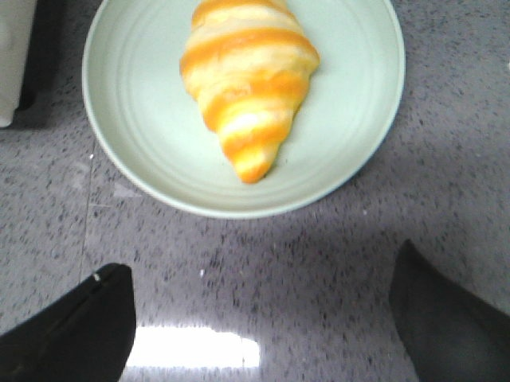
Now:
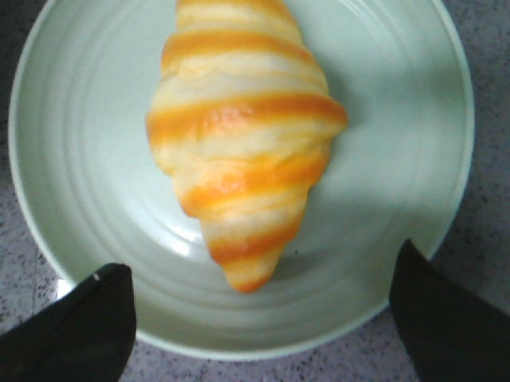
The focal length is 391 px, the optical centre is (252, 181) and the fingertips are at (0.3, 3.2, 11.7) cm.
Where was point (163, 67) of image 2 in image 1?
[193, 24]
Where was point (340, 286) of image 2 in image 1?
[315, 180]
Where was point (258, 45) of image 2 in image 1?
[258, 2]
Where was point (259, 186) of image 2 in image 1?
[260, 92]
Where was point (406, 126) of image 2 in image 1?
[361, 72]
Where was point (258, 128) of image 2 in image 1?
[259, 48]
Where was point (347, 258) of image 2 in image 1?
[322, 161]
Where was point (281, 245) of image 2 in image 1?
[276, 142]
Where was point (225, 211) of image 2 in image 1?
[236, 112]
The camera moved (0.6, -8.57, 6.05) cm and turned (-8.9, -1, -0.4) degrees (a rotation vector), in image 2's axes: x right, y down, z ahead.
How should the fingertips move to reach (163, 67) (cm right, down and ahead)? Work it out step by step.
In image 1: (193, 24)
Lens distortion: small
Without the rotation = (193, 24) rotated by (8.9, 1, 0.4) degrees = (197, -52)
Shift in y = -52 - 67 = -119 px
Pixels from centre = -52 - 181 = -233 px
Depth = (focal length × move down - pixels from centre × move ahead) / shift = (391 × (-8.57) - (-233) × 6.05) / (-119) = (-3350.87 - (-1409.65)) / (-119) = -1941.22 / (-119) = 16.3 cm
Right of the camera = (x - centre x) × depth / focal length = (163 - 252) × 16.3 / 391 = -3.7 cm
Down from the camera = (y - centre y) × depth / focal length = (67 - 181) × 16.3 / 391 = -4.8 cm
From the fingertips = (right, down, depth) - fingertips = (-3.7, -4.8, 16.3) - (0.3, 3.2, 11.7) = (-4.0, -8.0, 4.6) cm
Is that point where the fingertips would close? no
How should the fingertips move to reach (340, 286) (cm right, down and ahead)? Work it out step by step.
In image 1: (315, 180)
Lens distortion: small
Without the rotation = (315, 180) rotated by (8.9, 1, 0.4) degrees = (323, 119)
Shift in y = 119 - 286 = -167 px
Pixels from centre = 119 - 181 = -62 px
Depth = (focal length × move down - pixels from centre × move ahead) / shift = (391 × (-8.57) - (-62) × 6.05) / (-167) = (-3350.87 - (-375.1)) / (-167) = -2975.77 / (-167) = 17.8 cm
Right of the camera = (x - centre x) × depth / focal length = (340 - 252) × 17.8 / 391 = 4.0 cm
Down from the camera = (y - centre y) × depth / focal length = (286 - 181) × 17.8 / 391 = 4.8 cm
From the fingertips = (right, down, depth) - fingertips = (4.0, 4.8, 17.8) - (0.3, 3.2, 11.7) = (3.7, 1.6, 6.1) cm
Is that point where the fingertips would close? no
